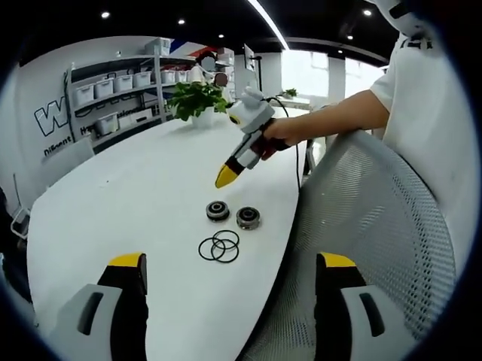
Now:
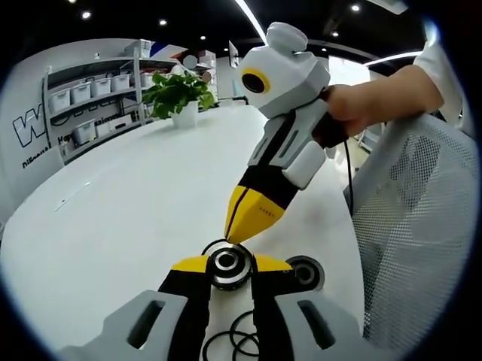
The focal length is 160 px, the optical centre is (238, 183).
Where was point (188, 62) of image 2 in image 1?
[206, 64]
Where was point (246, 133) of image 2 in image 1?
hidden
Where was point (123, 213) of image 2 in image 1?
[161, 188]
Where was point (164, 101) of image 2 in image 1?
[185, 105]
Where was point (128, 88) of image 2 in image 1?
[149, 84]
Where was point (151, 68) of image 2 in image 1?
[171, 65]
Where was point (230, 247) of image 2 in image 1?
[219, 201]
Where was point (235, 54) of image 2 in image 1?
[250, 56]
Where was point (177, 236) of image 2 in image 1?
[194, 198]
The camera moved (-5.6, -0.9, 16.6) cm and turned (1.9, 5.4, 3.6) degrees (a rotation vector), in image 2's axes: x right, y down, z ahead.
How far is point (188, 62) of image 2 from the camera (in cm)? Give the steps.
In image 1: (206, 64)
Lens distortion: too large to triangulate
Depth by eye ≈ 141.3 cm
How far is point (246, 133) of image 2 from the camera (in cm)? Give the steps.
In image 1: hidden, so can't triangulate
Depth by eye ≈ 54.0 cm
